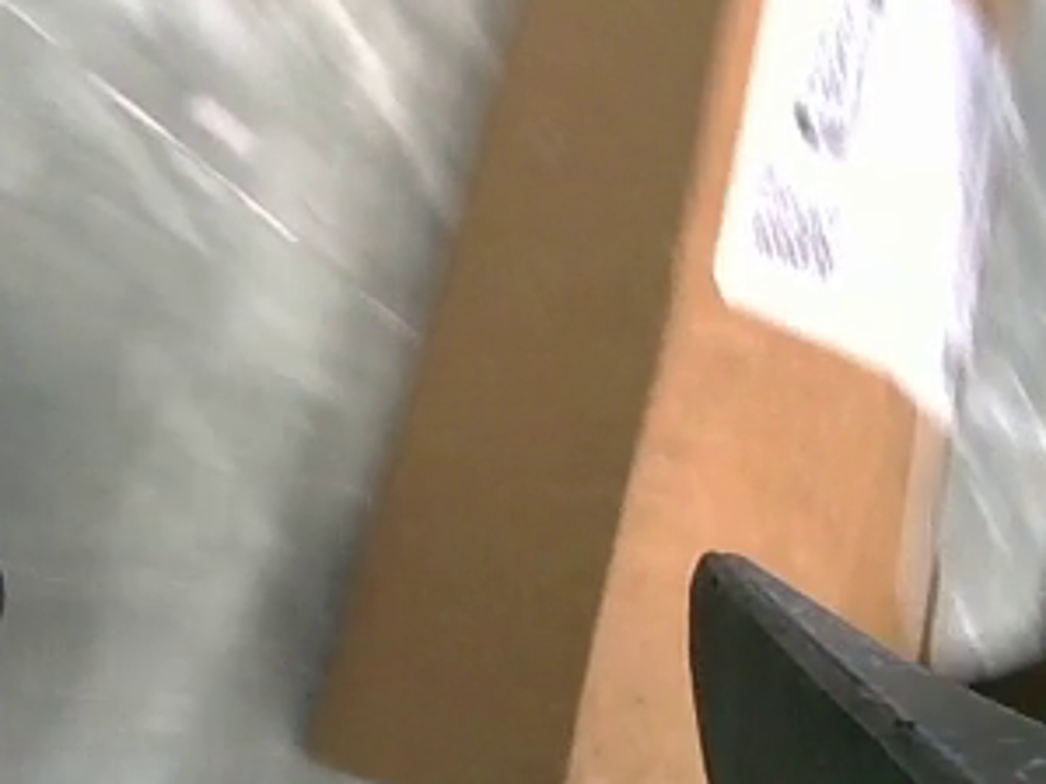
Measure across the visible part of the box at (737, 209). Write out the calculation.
Actual size: about 9.5 cm
Edges: (483, 136), (973, 278)
Apparent size = sqrt((973 - 483)^2 + (278 - 136)^2) = 510 px
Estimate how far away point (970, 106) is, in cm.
23.9
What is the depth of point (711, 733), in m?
0.139
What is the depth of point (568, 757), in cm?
18.9
